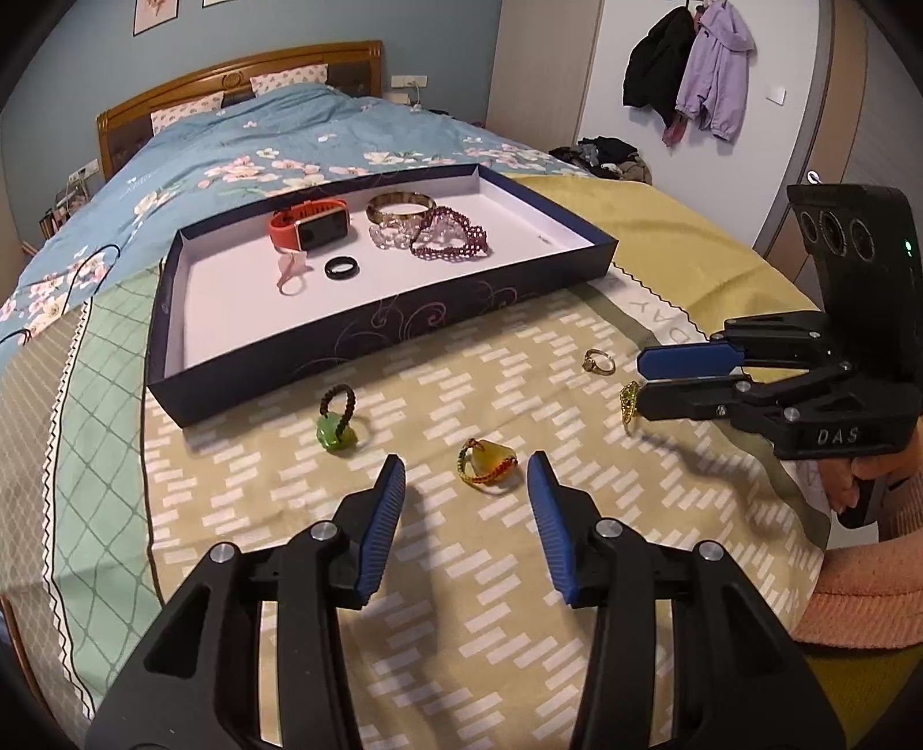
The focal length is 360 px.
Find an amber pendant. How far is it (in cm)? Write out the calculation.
Position in the image: (491, 462)
Opposite edges: (458, 460), (515, 466)
Size in the image = sqrt((515 - 458)^2 + (466 - 460)^2) = 57 px
Actual size: about 2.3 cm
Distance = focal length * actual size / size in the image = 360 * 2.3 / 57 = 14.5 cm
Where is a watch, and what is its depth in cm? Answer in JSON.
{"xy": [309, 225], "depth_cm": 21.8}
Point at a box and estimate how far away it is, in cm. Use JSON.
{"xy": [225, 342], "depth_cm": 16.7}
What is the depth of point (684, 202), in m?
1.307
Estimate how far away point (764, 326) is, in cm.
14.5
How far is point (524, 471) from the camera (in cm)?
14.0
